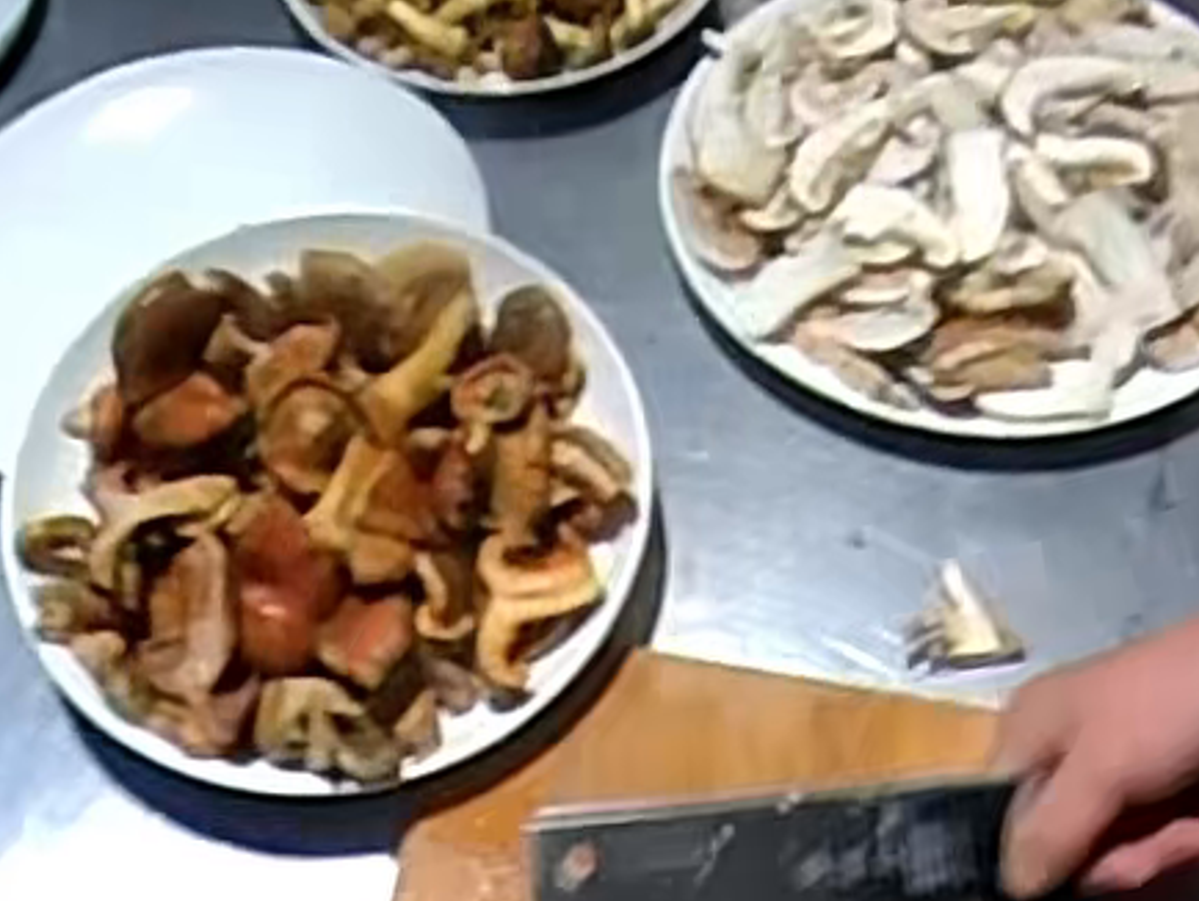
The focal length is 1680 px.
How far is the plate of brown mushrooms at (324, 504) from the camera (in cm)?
67.4
